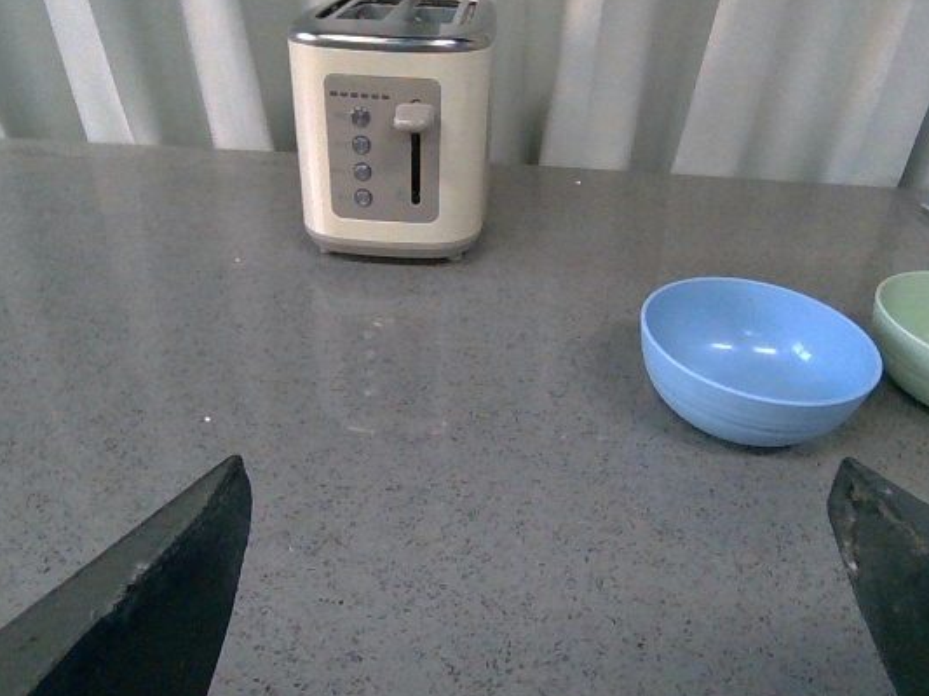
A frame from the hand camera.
Input: How far from the camera would you say the blue bowl near (x=760, y=365) is?
Output: 44.6 centimeters
Input: Should the jaws be shifted right to match up with the blue bowl near (x=760, y=365)?
Output: yep
